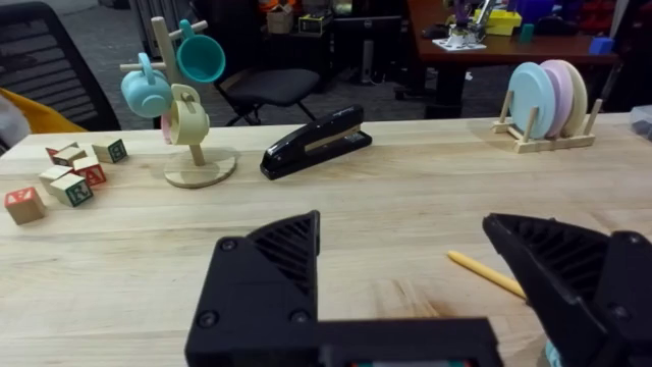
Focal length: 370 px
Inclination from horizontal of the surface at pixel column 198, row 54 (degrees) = 89
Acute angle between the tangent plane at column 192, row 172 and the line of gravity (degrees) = 89
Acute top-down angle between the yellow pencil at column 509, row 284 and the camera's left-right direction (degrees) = 44
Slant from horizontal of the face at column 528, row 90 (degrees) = 83
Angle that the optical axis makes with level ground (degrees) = 35
